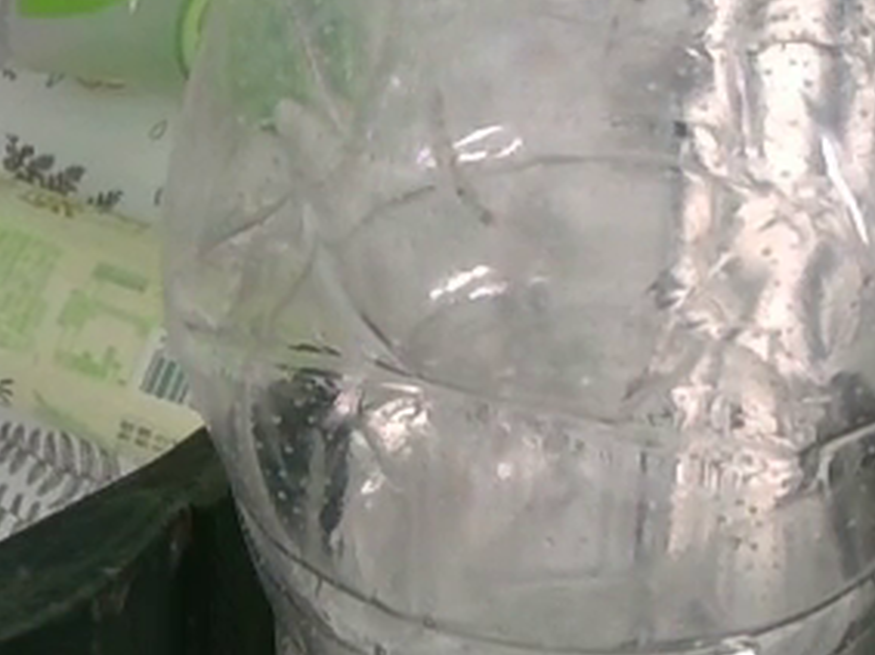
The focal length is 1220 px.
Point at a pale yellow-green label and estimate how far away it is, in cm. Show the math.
Location: (23, 295)
Opposite edges: (5, 402), (86, 209)
Size in the image = sqrt((86 - 5)^2 + (402 - 209)^2) = 209 px
Physical size ≈ 5.0 cm
Depth = focal length * physical size / size in the image = 1220 * 5.0 / 209 = 29.2 cm
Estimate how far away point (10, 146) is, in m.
0.334
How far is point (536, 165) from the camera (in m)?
0.075
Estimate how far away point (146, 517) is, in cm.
9.7
